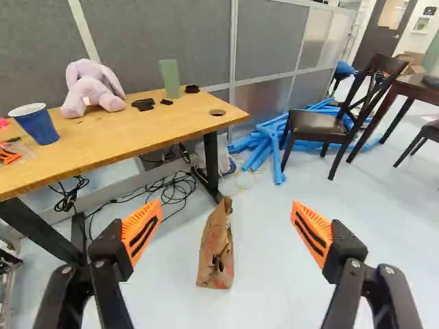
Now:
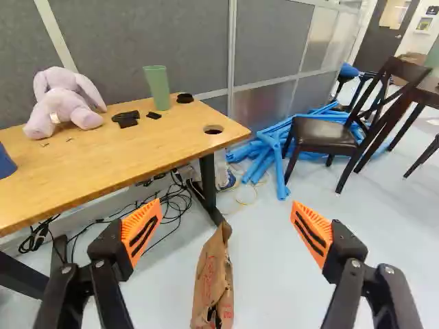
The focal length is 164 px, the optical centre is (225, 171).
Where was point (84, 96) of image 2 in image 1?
[108, 85]
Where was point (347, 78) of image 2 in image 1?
[343, 76]
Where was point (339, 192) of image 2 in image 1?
[331, 178]
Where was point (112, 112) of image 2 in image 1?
[131, 99]
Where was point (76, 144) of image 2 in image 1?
[104, 123]
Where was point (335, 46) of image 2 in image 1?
[330, 45]
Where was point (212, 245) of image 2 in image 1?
[215, 217]
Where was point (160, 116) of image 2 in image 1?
[171, 102]
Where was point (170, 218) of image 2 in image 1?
[176, 199]
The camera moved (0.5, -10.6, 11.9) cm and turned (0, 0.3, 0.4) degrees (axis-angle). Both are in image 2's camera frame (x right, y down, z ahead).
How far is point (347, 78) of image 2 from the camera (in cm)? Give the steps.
Match in image 1: (343, 76)
Lens distortion: small
With the camera's turn undone = (343, 76) rotated by (0, -0.3, -0.4) degrees = (341, 76)
Shift in x = 341 - 347 = -6 px, too small to triangulate
Depth by eye ≈ 225.9 cm
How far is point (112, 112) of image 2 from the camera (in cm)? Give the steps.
Match in image 1: (131, 99)
Lens distortion: small
With the camera's turn undone = (131, 99) rotated by (0, -0.3, -0.4) degrees = (129, 99)
Shift in x = 129 - 112 = 17 px
Pixels from centre = 129 - 225 = -96 px
Depth = (focal length * move right - pixels from centre * move ahead) / shift = (164 * 0.5 - (-96) * 11.9) / 17 = (82 - (-1142.4)) / 17 = 1224.4 / 17 = 72.0 cm
